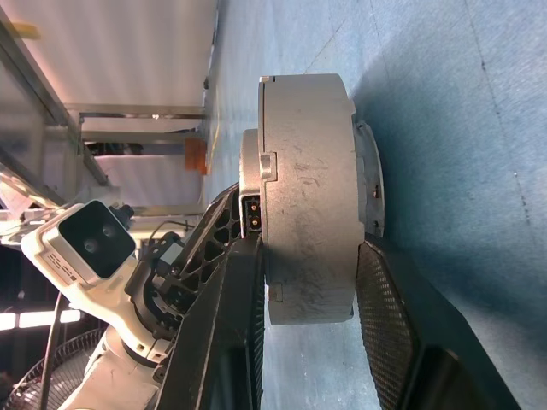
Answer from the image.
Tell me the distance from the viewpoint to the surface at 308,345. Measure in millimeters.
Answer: about 211 mm
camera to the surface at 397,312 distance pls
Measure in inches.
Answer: about 2.6 in
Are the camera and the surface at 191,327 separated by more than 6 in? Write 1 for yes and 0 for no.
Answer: 0
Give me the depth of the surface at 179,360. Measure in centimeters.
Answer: about 6.0 cm
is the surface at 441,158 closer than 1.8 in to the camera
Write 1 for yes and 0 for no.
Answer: 0
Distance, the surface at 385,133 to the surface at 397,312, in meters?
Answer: about 0.081 m
